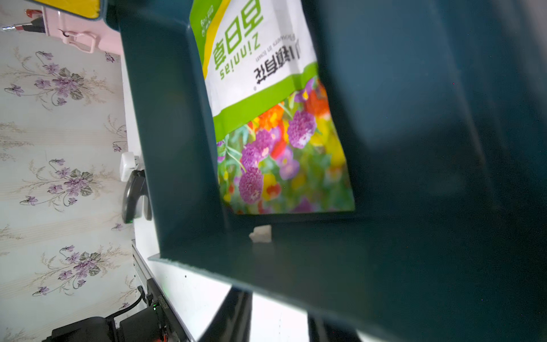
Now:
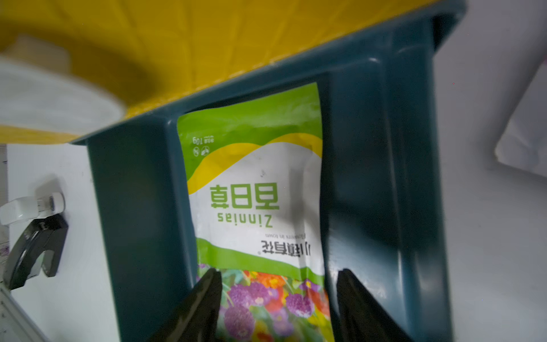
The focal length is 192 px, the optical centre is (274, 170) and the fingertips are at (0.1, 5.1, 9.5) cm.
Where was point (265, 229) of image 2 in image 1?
[255, 53]
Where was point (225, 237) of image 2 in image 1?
[228, 94]
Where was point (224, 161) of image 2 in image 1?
[220, 16]
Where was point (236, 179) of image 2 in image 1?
[228, 22]
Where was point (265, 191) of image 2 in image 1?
[249, 10]
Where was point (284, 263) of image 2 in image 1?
[277, 83]
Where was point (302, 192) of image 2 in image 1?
out of view
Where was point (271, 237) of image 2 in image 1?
[261, 58]
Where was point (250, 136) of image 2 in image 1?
out of view
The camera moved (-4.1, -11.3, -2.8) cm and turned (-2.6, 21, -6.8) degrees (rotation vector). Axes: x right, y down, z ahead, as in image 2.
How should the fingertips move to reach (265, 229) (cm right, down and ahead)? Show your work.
Match in image 1: (255, 53)
Lens distortion: small
With the camera's turn undone = (255, 53) rotated by (2.6, -21, 6.8) degrees = (193, 22)
Disparity in y = 22 - 229 = -207 px
Pixels from centre = 22 - 170 = -148 px
Depth = (focal length · move down - pixels from centre · move ahead) / disparity = (192 · (-11.3) - (-148) · (-2.8)) / (-207) = (-2169.6 - 414.4) / (-207) = -2584 / (-207) = 12.5 cm
Right of the camera ≈ -0.5 cm
Down from the camera ≈ 3.6 cm
Offset = (right, down, depth) - fingertips = (-0.5, 3.6, 12.5) - (0.1, 5.1, 9.5) = (-0.6, -1.5, 3.0) cm
Between the fingers? no
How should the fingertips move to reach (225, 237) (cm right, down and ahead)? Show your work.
Match in image 1: (228, 94)
Lens distortion: small
With the camera's turn undone = (228, 94) rotated by (2.6, -21, 6.8) degrees = (153, 59)
Disparity in y = 59 - 237 = -178 px
Pixels from centre = 59 - 170 = -111 px
Depth = (focal length · move down - pixels from centre · move ahead) / disparity = (192 · (-11.3) - (-111) · (-2.8)) / (-178) = (-2169.6 - 310.8) / (-178) = -2480.4 / (-178) = 13.9 cm
Right of the camera ≈ -3.5 cm
Down from the camera ≈ 4.6 cm
Offset = (right, down, depth) - fingertips = (-3.5, 4.6, 13.9) - (0.1, 5.1, 9.5) = (-3.6, -0.5, 4.4) cm
Between the fingers? no
